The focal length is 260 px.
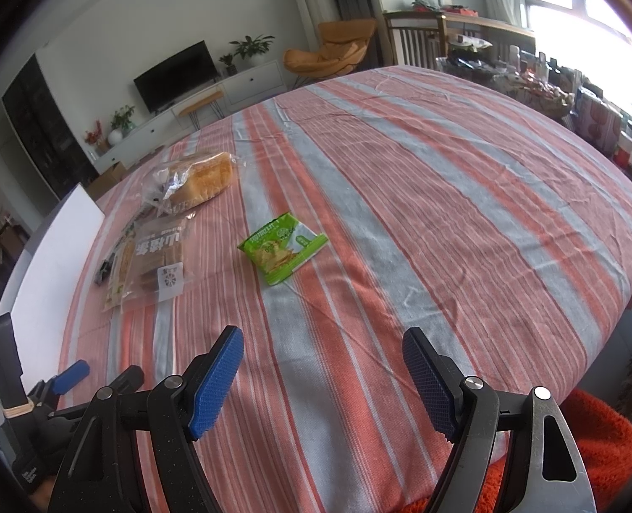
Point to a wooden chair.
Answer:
(412, 36)

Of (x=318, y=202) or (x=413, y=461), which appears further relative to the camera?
(x=318, y=202)

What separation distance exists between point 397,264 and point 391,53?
2.542 m

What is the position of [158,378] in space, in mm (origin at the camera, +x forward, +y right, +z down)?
(164, -128, 98)

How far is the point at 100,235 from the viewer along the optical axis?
36.6 centimetres

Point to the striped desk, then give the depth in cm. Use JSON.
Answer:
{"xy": [429, 194], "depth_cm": 21.5}

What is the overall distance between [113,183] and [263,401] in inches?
117.50

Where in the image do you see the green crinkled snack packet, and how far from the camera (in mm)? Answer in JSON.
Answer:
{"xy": [282, 252], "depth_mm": 200}

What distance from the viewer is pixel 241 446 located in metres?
0.123

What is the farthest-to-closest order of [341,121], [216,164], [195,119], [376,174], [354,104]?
[195,119] → [354,104] → [341,121] → [216,164] → [376,174]

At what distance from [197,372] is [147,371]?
5.85 inches

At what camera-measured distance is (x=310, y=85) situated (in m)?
0.556

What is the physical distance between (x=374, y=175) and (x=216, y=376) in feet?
0.755

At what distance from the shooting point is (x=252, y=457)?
11.8 cm

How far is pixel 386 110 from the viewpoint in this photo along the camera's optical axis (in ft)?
1.157

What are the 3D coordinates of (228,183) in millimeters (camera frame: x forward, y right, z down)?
(307, -111, -92)

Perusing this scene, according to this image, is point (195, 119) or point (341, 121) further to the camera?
point (195, 119)

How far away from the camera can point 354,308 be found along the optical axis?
6.55 inches

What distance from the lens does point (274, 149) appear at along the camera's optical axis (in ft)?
1.136

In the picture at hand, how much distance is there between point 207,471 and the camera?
4.43 inches
